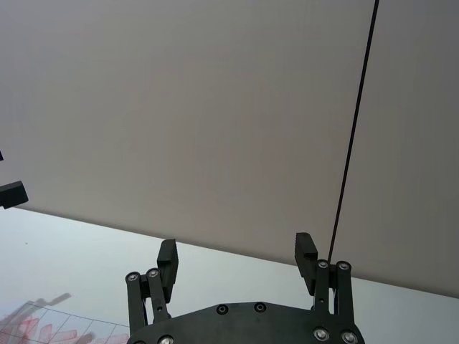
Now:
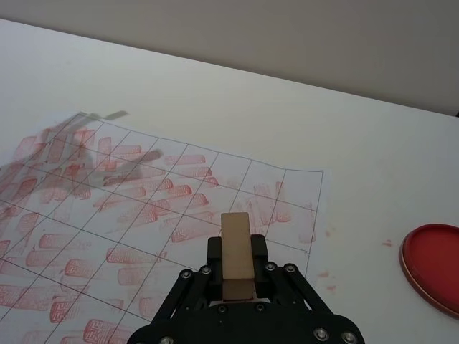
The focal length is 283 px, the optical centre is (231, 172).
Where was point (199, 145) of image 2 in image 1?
[125, 323]
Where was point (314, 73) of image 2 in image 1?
[223, 242]
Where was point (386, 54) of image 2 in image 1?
[269, 230]
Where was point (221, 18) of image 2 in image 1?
[153, 205]
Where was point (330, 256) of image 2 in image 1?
out of view
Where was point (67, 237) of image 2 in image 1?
out of view
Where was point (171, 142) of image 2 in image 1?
[103, 324]
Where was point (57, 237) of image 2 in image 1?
out of view
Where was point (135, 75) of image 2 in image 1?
[81, 257]
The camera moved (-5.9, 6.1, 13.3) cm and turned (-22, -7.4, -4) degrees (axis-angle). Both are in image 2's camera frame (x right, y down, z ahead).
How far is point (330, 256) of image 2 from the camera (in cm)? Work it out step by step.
Same point in image 1: out of view, so can't triangulate
Depth ≈ 20.1 cm
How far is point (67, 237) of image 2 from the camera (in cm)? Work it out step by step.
Same point in image 1: out of view, so can't triangulate
Depth ≈ 20.2 cm
